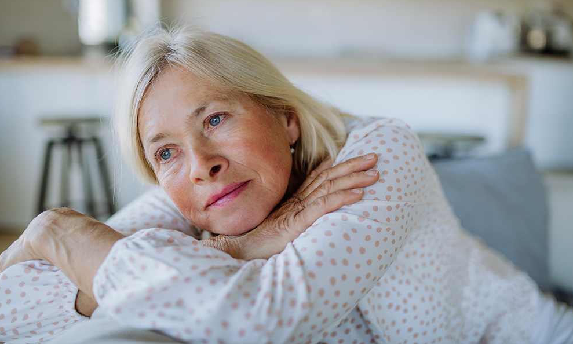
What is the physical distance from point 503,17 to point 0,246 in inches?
193

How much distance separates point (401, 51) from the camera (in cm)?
483

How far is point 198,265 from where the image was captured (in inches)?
23.5

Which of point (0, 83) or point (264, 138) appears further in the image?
point (0, 83)

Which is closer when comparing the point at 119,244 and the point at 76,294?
the point at 119,244

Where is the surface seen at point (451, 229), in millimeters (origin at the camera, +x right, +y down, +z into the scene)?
(432, 151, 1066)

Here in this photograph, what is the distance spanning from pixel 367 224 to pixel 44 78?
3516 millimetres

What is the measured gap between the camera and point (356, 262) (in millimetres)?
672

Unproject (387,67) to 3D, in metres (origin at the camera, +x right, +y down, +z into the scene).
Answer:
(0.70, -0.72, 2.80)

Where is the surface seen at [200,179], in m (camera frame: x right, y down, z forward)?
(-0.17, 0.02, 0.80)

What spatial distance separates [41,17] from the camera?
4160mm

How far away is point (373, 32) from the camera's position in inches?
189

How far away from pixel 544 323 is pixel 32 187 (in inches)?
149

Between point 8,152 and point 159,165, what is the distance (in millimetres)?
3317

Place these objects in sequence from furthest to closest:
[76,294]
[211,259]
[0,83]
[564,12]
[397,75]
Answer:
[564,12], [0,83], [397,75], [76,294], [211,259]

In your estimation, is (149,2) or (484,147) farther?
(149,2)

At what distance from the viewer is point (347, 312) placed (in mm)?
685

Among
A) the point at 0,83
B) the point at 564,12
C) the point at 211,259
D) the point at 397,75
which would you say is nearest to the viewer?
the point at 211,259

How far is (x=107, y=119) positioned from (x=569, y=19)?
4.76 meters

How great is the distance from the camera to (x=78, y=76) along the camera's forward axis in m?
3.31

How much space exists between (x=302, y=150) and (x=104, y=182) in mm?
2602

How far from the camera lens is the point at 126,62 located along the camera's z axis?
38.1 inches

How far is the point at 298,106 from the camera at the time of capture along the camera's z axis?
0.98 meters
